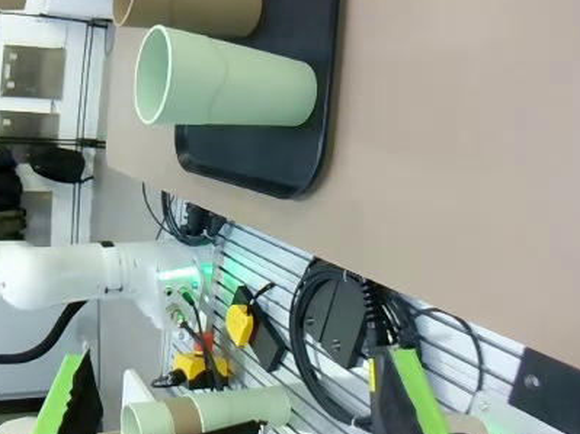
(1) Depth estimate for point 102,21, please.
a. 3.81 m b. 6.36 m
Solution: a
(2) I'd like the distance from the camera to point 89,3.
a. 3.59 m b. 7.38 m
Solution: a
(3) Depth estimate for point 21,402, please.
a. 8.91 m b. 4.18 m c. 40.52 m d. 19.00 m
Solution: b
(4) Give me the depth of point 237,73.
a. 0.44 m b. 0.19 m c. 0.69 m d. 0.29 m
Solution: a
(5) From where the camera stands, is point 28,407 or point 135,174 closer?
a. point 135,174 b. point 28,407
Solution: a
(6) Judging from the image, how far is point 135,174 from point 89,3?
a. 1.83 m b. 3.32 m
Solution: b
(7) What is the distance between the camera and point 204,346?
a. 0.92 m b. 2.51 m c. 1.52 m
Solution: a
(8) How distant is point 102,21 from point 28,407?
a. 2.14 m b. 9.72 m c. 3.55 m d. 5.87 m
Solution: c
